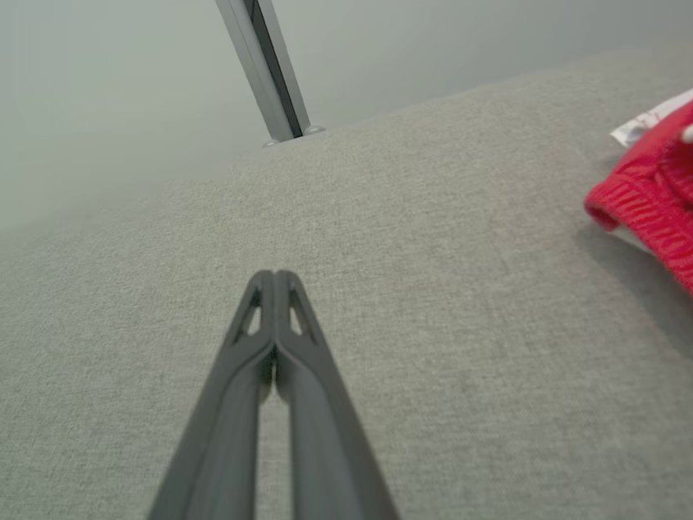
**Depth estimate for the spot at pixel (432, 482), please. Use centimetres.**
13.2 centimetres

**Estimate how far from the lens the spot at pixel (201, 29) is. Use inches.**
21.7 inches

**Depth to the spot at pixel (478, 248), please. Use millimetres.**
200 millimetres

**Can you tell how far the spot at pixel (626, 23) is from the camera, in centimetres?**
59.2 centimetres

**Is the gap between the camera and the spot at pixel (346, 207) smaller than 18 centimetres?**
Nope

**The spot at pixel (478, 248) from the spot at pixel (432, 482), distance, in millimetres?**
108 millimetres

